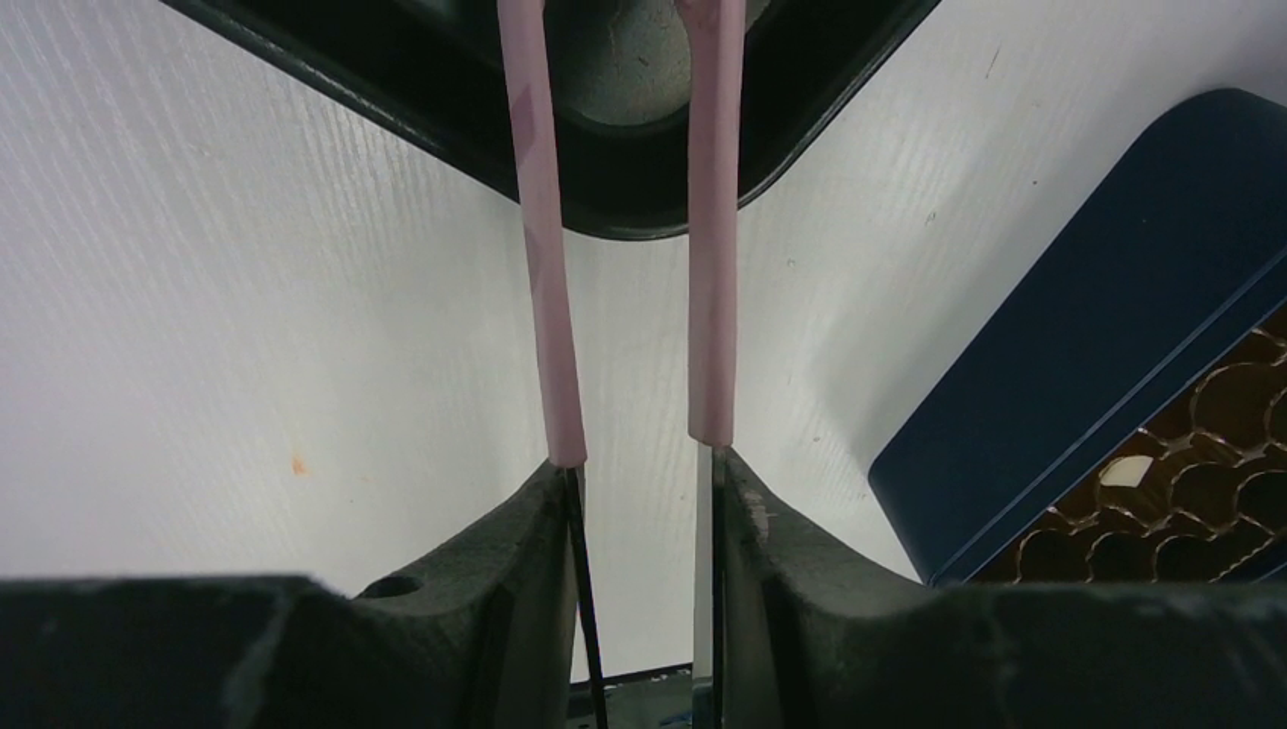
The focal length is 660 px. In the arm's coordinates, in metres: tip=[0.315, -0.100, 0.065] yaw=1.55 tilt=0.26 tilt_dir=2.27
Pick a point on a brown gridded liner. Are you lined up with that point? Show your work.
Brown gridded liner: at (1208, 432)
Spot straight below the gripper: (607, 306)
Gap right in the image ~ 0.204 m
Gap up in the image ~ -0.055 m
Image right, in the arm's axes = (cos(yaw), sin(yaw)) = (cos(1.55), sin(1.55)) = (0.021, 1.000)
Image up, in the arm's axes = (-sin(yaw), cos(yaw)) = (-1.000, 0.021)
Move = gap right * image right + gap up * image up = 0.204 * (0.021, 1.000) + (-0.055) * (-1.000, 0.021) = (0.059, 0.203) m
Goal = tip + move = (0.315, -0.100) + (0.059, 0.203) = (0.374, 0.103) m
Length of the move = sqrt(0.059**2 + 0.203**2) = 0.211 m
Lined up (within 0.02 m)? 0.211 >= 0.02, so no
